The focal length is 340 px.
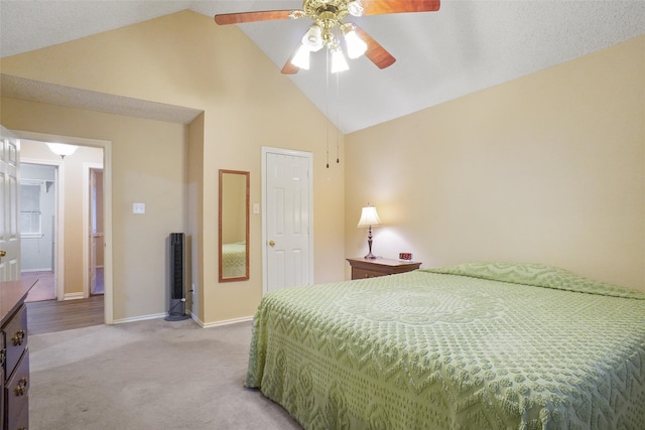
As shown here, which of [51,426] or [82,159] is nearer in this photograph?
[51,426]

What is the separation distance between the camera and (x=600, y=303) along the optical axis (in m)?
1.84

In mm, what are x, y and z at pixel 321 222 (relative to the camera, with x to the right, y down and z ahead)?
(-7, 94, 4531)

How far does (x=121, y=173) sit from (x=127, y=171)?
0.21ft

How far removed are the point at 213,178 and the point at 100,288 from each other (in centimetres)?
328

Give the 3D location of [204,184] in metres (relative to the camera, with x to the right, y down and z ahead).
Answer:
(-1.26, -0.32, 3.61)

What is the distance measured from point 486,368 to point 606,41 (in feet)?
8.40

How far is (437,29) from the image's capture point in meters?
2.80

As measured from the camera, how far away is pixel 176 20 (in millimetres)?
3463

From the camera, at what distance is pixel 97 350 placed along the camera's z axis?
2.91 metres

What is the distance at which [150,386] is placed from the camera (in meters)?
2.27

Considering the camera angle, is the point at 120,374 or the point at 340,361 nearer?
the point at 340,361

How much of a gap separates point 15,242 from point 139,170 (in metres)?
1.28

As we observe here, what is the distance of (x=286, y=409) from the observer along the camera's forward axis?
1.90m

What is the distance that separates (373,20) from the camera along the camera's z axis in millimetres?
3023

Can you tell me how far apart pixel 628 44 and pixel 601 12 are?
0.31 m

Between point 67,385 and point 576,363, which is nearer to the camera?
point 576,363

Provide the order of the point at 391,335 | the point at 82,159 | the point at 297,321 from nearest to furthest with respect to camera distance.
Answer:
the point at 391,335
the point at 297,321
the point at 82,159

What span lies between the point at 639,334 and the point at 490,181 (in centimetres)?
187

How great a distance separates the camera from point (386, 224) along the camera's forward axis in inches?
159

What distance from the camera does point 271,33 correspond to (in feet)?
12.2

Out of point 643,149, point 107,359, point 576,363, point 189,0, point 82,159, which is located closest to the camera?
point 576,363

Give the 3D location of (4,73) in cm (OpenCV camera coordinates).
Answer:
(-254, -114, 271)
